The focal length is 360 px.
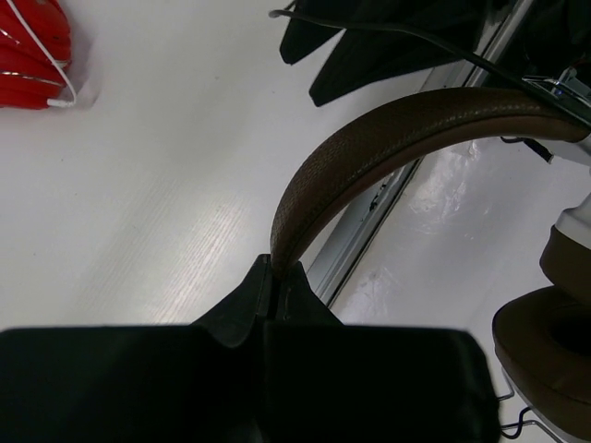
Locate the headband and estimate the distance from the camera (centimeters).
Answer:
[406, 130], 10.6 centimeters

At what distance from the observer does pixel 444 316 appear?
0.415 metres

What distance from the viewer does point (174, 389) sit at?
0.120ft

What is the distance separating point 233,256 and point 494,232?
29.8 cm

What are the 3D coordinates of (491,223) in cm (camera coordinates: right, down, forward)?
(22.5, -0.1, 41.3)

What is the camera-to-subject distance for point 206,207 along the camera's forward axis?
15.56 inches

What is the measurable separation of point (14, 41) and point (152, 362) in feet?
1.305

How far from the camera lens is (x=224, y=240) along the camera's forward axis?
1.307 ft

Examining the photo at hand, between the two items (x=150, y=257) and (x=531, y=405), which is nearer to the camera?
(x=531, y=405)

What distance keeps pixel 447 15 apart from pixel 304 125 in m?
0.252

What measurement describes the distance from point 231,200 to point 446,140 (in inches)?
12.32

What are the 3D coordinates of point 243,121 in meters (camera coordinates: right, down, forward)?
(-0.057, -0.112, 0.393)

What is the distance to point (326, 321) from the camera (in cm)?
8.3

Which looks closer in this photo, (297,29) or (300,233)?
(300,233)

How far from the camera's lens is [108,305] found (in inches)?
15.47

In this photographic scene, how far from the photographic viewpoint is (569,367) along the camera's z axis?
0.471 ft

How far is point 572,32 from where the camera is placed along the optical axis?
32.2cm
